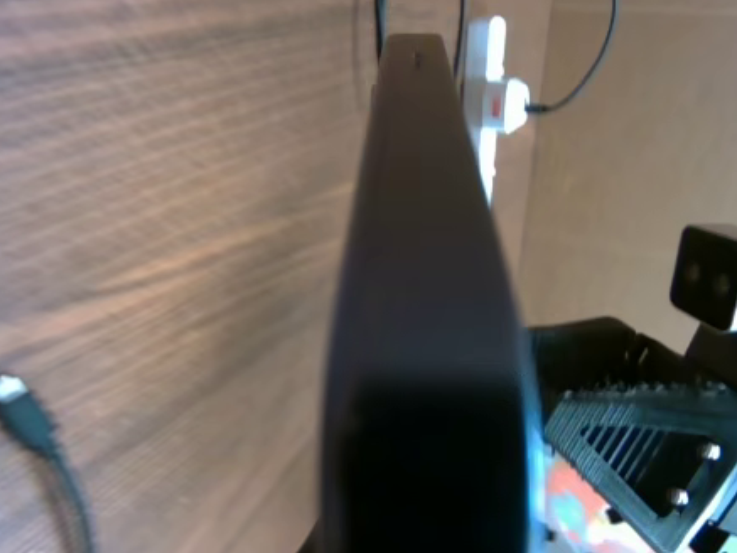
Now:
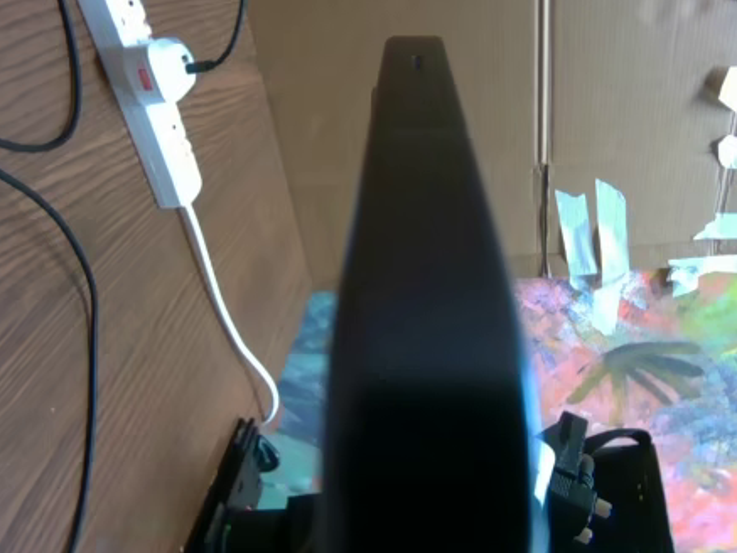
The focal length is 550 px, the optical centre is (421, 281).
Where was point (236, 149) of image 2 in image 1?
[505, 186]
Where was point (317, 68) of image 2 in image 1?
[588, 135]
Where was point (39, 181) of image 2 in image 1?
hidden
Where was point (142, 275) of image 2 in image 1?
hidden
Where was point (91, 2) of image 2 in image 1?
[479, 40]
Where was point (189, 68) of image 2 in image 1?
[526, 107]
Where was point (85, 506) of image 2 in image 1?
hidden
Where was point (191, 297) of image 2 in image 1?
hidden
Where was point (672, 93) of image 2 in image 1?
out of view
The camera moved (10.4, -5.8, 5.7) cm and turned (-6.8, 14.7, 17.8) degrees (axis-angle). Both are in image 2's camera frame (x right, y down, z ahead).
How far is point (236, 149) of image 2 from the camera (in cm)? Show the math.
In image 1: (505, 186)
Lens distortion: small
Corrected for the turn = (505, 186) rotated by (6.8, -14.7, -17.8) degrees = (321, 118)
Parallax in x = 321 − 236 = 85 px
Pixels from centre = 321 − 421 = -100 px
Depth = (focal length × move right − pixels from centre × move ahead) / parallax = (550 × 10.4 − (-100) × 5.7) / 85 = (5720 − (-570)) / 85 = 6290 / 85 = 74.0 cm
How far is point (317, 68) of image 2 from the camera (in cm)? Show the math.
In image 1: (588, 135)
Lens distortion: small
Corrected for the turn = (588, 135) rotated by (6.8, -14.7, -17.8) degrees = (385, 46)
Parallax in x = 385 − 317 = 68 px
Pixels from centre = 385 − 421 = -36 px
Depth = (focal length × move right − pixels from centre × move ahead) / parallax = (550 × 10.4 − (-36) × 5.7) / 68 = (5720 − (-205.2)) / 68 = 5925.2 / 68 = 87.1 cm
